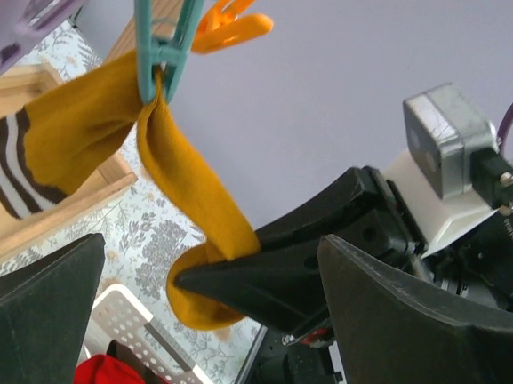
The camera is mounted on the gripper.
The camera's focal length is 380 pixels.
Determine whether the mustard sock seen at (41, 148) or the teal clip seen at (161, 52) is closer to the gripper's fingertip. The teal clip.
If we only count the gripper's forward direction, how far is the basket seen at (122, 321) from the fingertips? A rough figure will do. About 100 mm.
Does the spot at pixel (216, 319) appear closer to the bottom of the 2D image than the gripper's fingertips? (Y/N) Y.
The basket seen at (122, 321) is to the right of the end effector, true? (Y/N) N.
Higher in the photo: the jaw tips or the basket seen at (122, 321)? The jaw tips.
